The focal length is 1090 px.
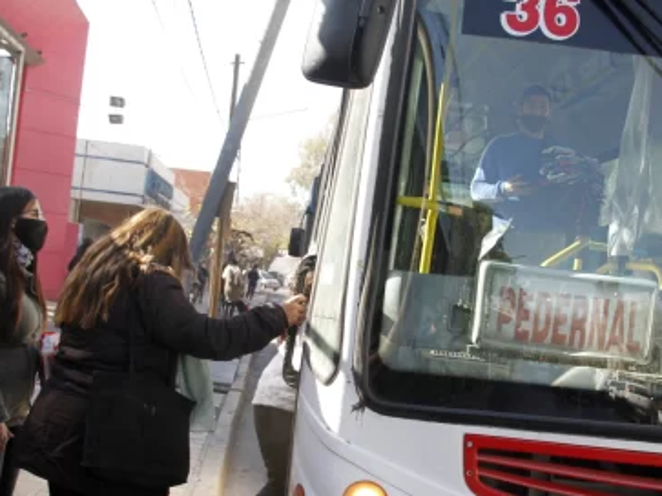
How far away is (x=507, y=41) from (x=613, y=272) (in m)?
0.80

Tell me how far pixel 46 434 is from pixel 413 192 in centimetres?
149

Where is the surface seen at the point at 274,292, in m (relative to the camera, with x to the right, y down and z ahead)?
(-3.19, 2.55, 61.81)

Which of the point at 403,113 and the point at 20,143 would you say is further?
the point at 20,143

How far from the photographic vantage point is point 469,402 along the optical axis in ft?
10.7

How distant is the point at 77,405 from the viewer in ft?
12.2

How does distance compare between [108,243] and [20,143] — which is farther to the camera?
[20,143]

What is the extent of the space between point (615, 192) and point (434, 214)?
0.59m

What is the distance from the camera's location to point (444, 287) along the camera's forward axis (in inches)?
132

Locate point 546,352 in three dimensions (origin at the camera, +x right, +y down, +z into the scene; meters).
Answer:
(0.66, 0.32, 3.29)

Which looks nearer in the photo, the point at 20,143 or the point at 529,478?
the point at 529,478

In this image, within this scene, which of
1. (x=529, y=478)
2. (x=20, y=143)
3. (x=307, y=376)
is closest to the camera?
(x=529, y=478)

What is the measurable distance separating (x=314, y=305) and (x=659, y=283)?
49.7 inches

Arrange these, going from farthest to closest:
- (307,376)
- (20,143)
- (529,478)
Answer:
(20,143) > (307,376) > (529,478)

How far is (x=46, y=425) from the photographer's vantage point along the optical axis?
12.2ft

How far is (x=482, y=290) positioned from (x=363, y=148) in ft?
2.00

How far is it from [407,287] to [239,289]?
2661cm

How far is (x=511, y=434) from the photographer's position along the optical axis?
323cm

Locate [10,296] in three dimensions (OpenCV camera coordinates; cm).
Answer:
(-119, 18, 410)

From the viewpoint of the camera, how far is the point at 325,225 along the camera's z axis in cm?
438

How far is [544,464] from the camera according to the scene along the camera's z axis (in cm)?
321

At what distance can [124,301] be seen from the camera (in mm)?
3748

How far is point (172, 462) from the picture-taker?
3689mm
